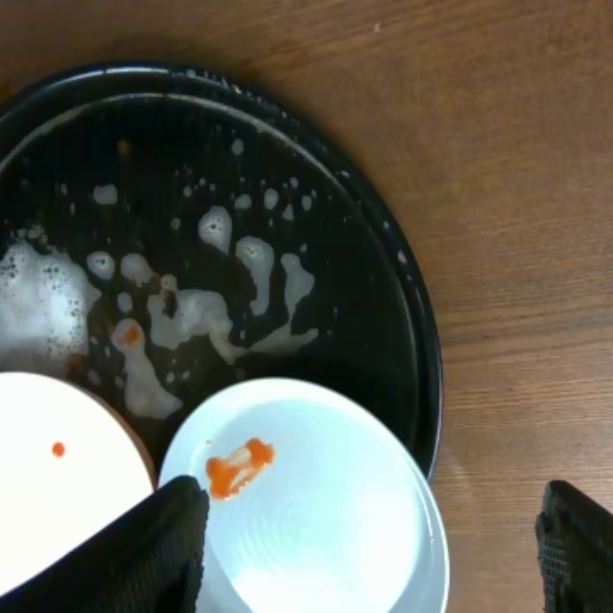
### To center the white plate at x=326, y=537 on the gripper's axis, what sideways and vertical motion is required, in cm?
left 2.6 centimetres and down 19.3 centimetres

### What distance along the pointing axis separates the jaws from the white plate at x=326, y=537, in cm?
about 17.2 centimetres

